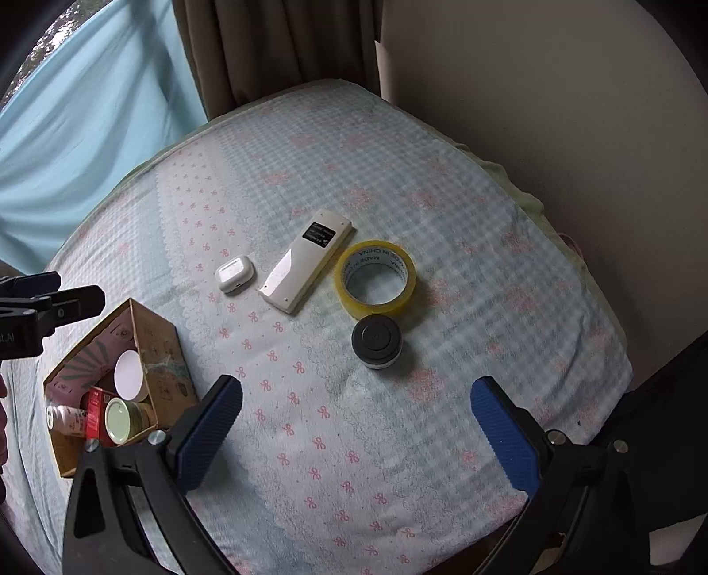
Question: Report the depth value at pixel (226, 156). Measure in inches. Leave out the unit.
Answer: 18.8

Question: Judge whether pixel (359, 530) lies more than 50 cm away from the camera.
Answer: Nope.

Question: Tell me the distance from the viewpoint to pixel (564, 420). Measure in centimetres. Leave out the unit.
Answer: 24.4

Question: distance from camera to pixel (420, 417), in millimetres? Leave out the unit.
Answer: 276

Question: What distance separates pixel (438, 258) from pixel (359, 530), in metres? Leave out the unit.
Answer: 0.358

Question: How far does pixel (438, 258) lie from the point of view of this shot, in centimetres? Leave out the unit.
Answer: 35.2

